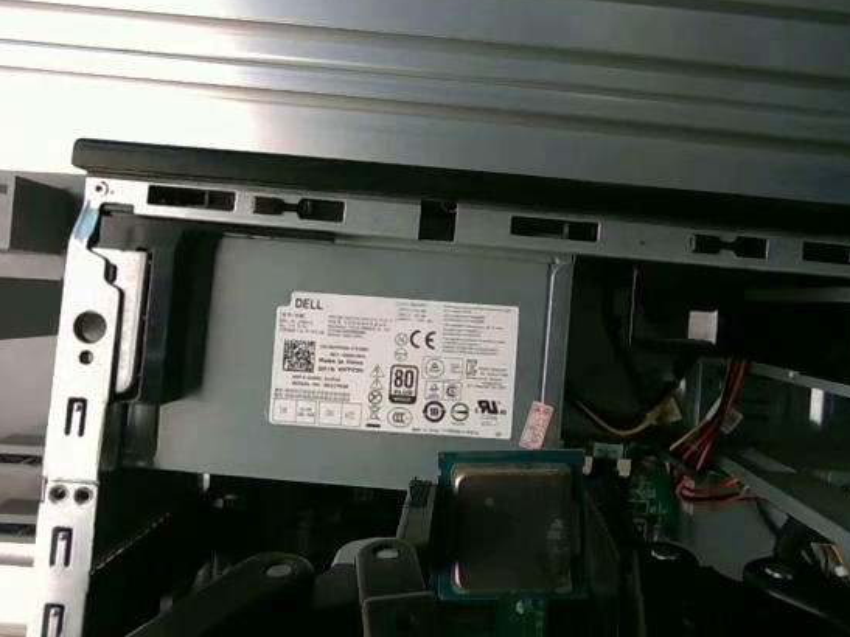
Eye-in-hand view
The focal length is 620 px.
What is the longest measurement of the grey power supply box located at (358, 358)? Around 0.114 m
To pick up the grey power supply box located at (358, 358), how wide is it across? Around 0.076 m
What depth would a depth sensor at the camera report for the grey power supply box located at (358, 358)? Around 0.197 m
